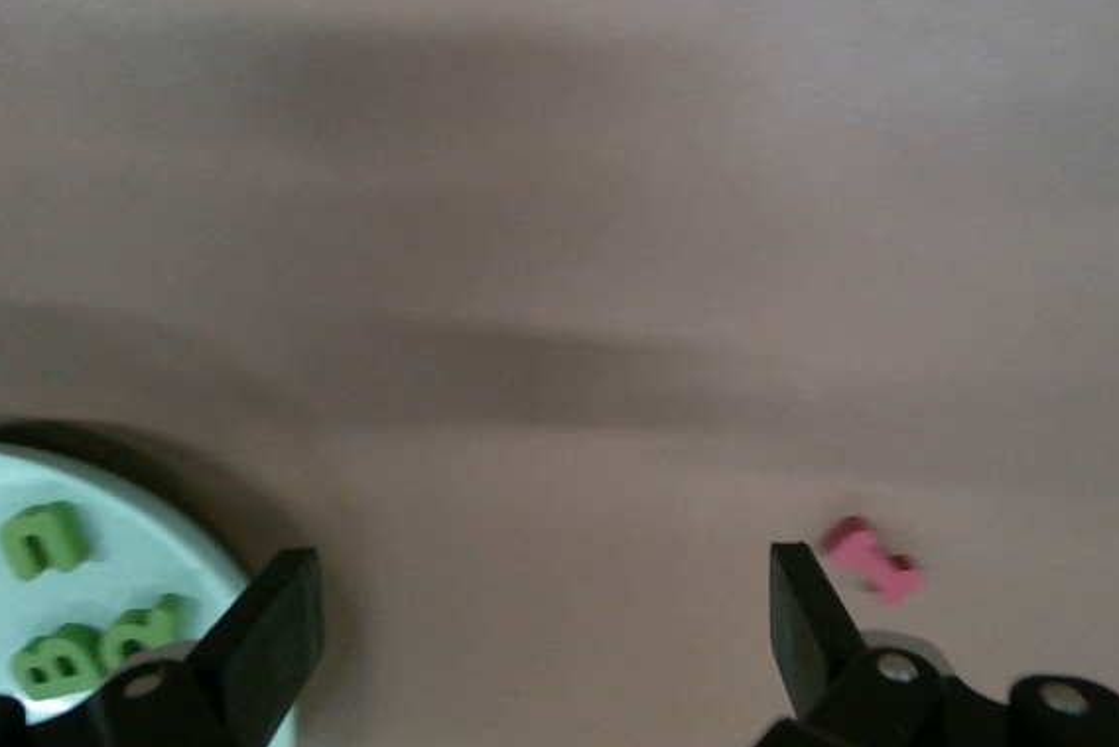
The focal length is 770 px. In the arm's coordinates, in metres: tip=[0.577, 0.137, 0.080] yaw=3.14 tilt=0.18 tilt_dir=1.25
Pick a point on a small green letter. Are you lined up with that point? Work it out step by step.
Small green letter: at (44, 537)
Going straight down, the gripper lands at: (575, 388)
Error right in the image ≈ -0.179 m
Error up in the image ≈ -0.049 m
Image right, in the arm's axes = (cos(yaw), sin(yaw)) = (cos(3.14), sin(3.14)) = (-1.000, 0.002)
Image up, in the arm's axes = (-sin(yaw), cos(yaw)) = (-0.002, -1.000)
Move = error right × image right + error up × image up = -0.179 × (-1.000, 0.002) + (-0.049) × (-0.002, -1.000) = (0.179, 0.049) m
Target = tip + move = (0.577, 0.137) + (0.179, 0.049) = (0.756, 0.186) m
Distance to move = √(0.179² + 0.049²) = 0.186 m
Lined up (within 0.02 m)? 0.186 ≥ 0.02, so no
